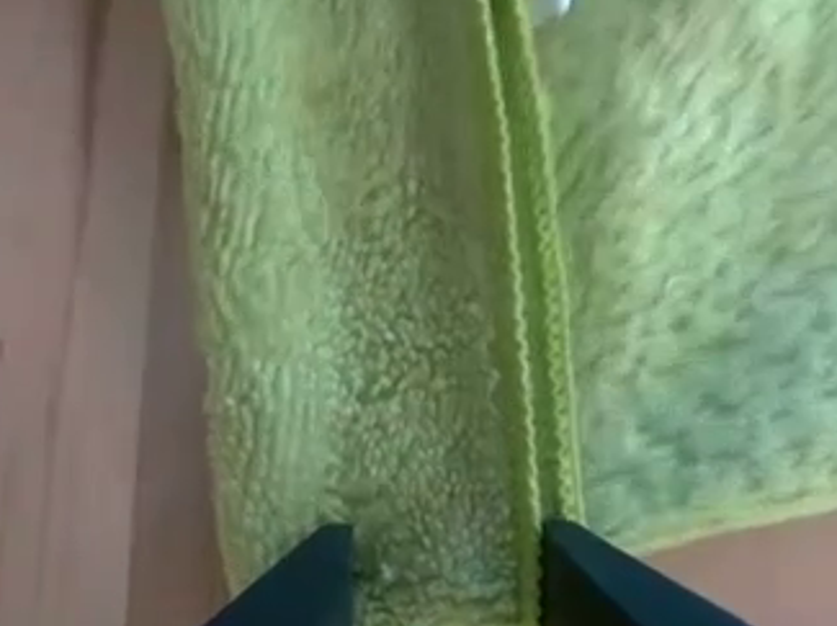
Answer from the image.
the bright green towel located at x=822, y=305 left-right offset from the gripper axis	5.3 cm to the right.
forward distance from fingertips along the gripper's axis to the bright green towel located at x=822, y=305	1.9 cm.
Cam-frame end effector up/down to face the bright green towel located at x=822, y=305	Up.
